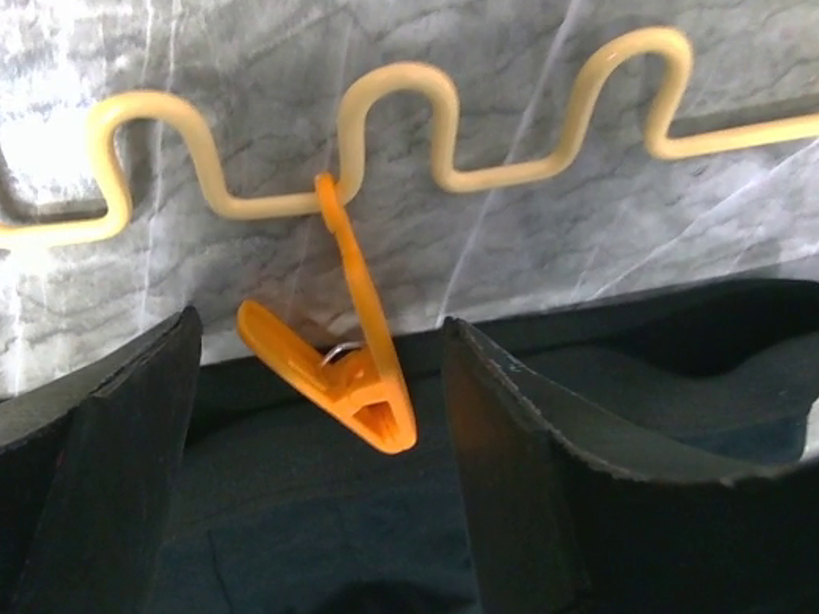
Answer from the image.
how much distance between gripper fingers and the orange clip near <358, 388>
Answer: approximately 17 millimeters
